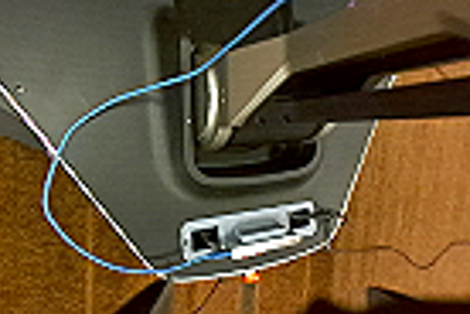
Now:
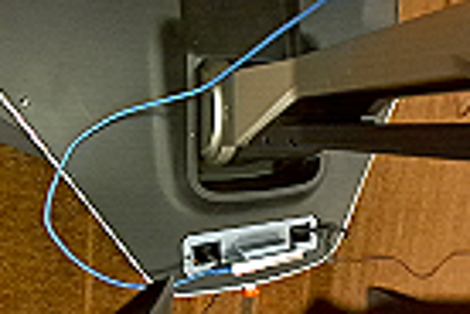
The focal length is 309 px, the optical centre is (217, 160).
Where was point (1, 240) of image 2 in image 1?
[1, 236]
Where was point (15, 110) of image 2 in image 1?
[11, 97]
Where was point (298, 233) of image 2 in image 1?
[296, 219]
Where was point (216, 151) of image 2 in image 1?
[212, 134]
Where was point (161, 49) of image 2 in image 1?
[156, 36]
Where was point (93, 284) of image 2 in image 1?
[94, 279]
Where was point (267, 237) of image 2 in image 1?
[264, 223]
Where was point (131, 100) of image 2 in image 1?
[126, 86]
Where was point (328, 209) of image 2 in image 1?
[326, 196]
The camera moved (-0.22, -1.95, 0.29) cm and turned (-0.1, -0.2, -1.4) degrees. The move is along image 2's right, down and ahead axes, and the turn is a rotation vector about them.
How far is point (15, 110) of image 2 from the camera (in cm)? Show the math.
In image 1: (11, 97)
Lens distortion: small
Without the rotation = (11, 97) rotated by (0.1, 0.2, 1.4) degrees = (14, 92)
Parallax in y = 92 - 110 = -18 px
Pixels from centre = 92 - 160 = -68 px
Depth = (focal length * move down - pixels from centre * move ahead) / parallax = (309 * (-1.95) - (-68) * 0.29) / (-18) = (-602.55 - (-19.72)) / (-18) = -582.83 / (-18) = 32.4 cm
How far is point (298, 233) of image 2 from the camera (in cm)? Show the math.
In image 1: (296, 219)
Lens distortion: small
Without the rotation = (296, 219) rotated by (0.1, 0.2, 1.4) degrees = (296, 220)
Parallax in y = 220 - 233 = -13 px
Pixels from centre = 220 - 160 = 60 px
Depth = (focal length * move down - pixels from centre * move ahead) / parallax = (309 * (-1.95) - 60 * 0.29) / (-13) = (-602.55 - 17.4) / (-13) = -619.95 / (-13) = 47.7 cm
